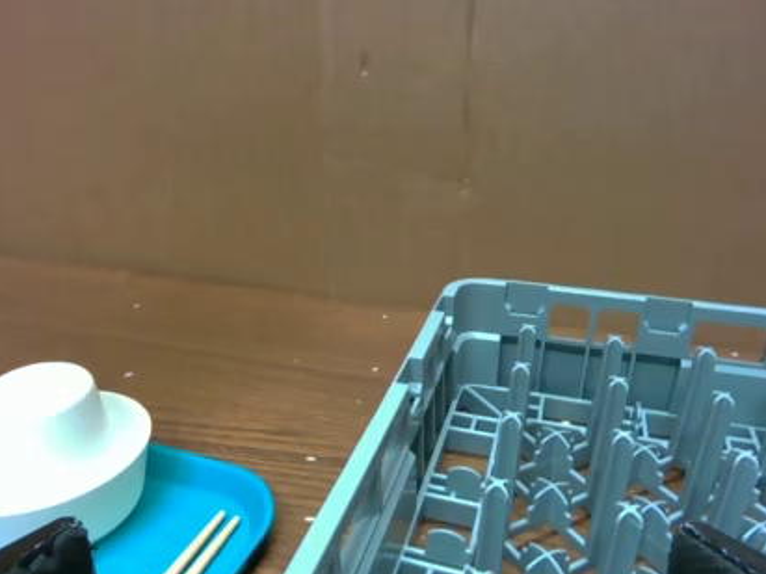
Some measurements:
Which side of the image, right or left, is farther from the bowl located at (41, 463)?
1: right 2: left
1: right
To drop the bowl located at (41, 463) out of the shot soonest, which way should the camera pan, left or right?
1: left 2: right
2: right
